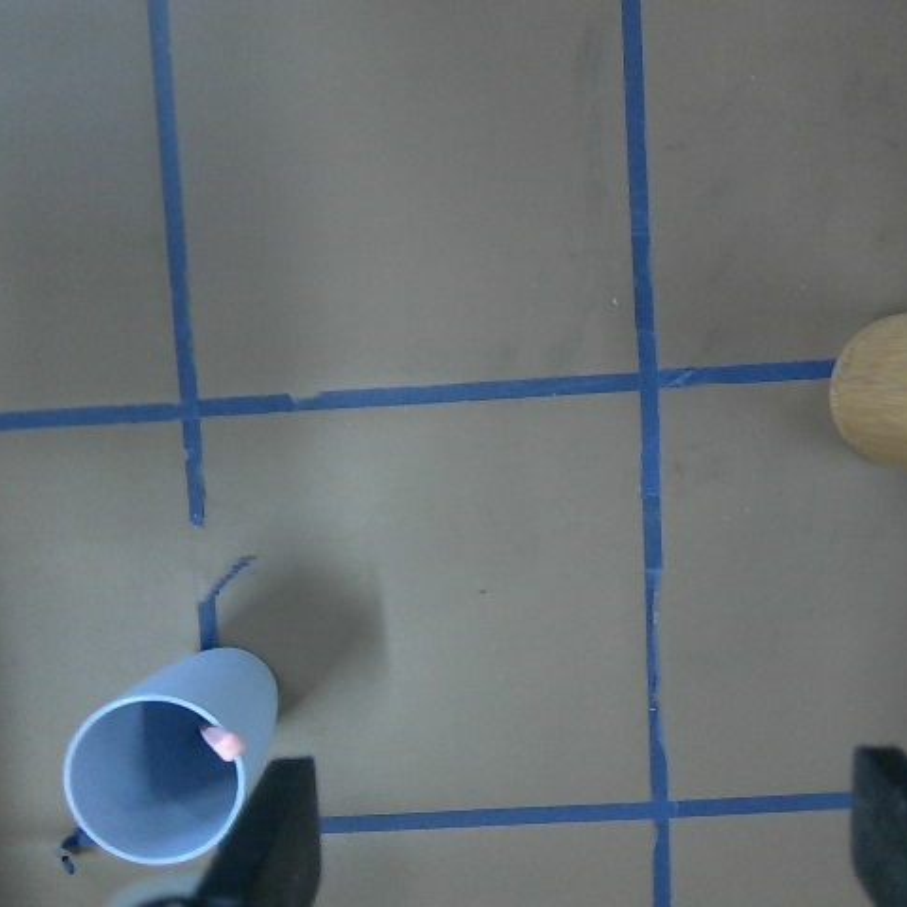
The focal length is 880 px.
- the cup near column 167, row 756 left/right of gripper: Left.
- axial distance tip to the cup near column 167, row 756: 27 centimetres.
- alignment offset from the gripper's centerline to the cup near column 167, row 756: Left 19 centimetres / down 13 centimetres.
